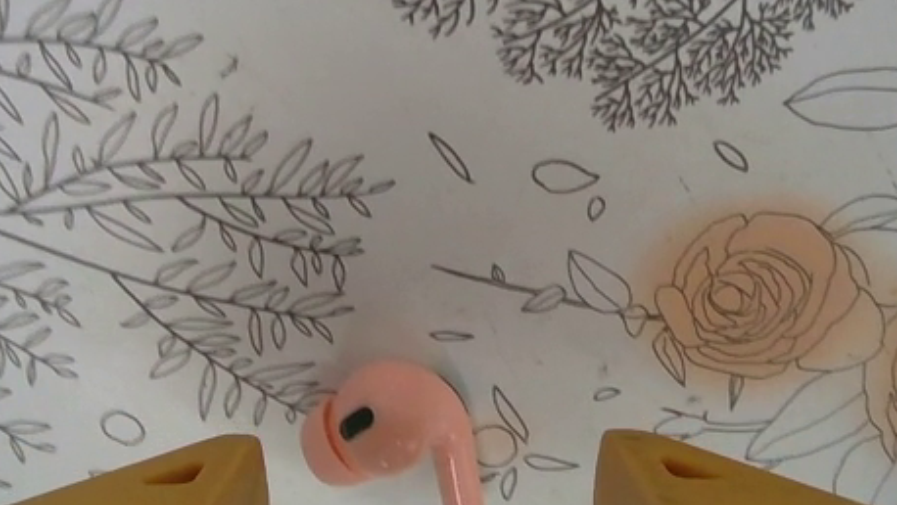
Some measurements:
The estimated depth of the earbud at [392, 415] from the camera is 11 cm.
